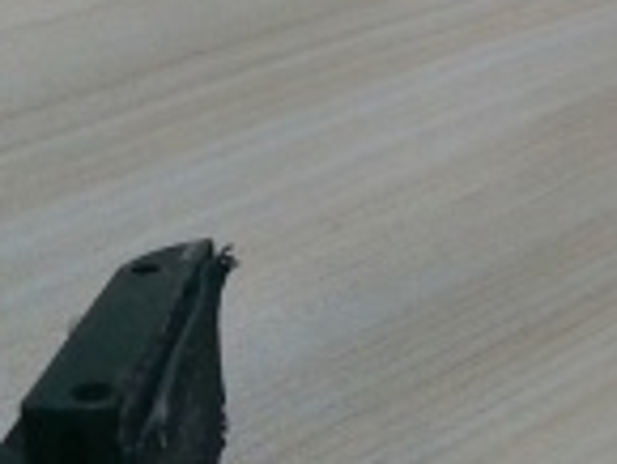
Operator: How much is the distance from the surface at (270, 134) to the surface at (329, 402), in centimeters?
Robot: The Euclidean distance from the surface at (270, 134) to the surface at (329, 402) measures 5.5 centimeters.
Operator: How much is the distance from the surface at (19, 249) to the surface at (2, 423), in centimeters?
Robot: The Euclidean distance from the surface at (19, 249) to the surface at (2, 423) measures 3.1 centimeters.
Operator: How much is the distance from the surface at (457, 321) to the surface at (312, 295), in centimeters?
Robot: The Euclidean distance from the surface at (457, 321) to the surface at (312, 295) measures 2.8 centimeters.
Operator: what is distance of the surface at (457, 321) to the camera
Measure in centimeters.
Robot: From where the picture was taken, the surface at (457, 321) is about 17.4 centimeters away.
